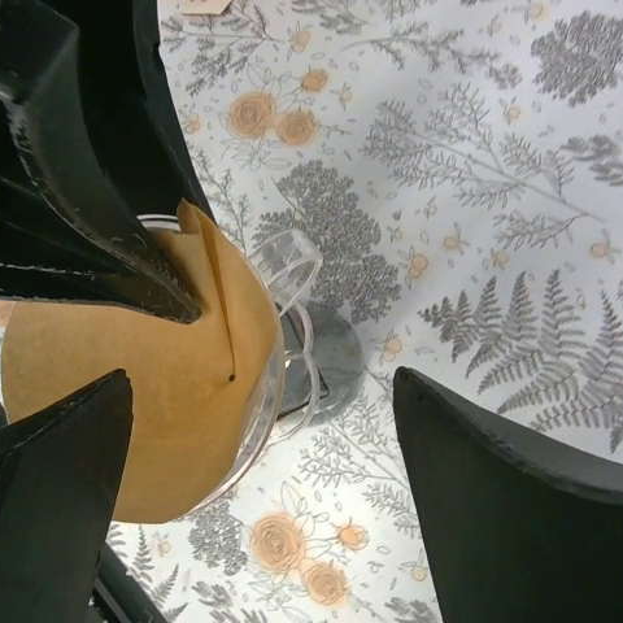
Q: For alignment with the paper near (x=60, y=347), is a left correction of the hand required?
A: Yep.
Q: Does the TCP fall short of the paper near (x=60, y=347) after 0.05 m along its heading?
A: Nope.
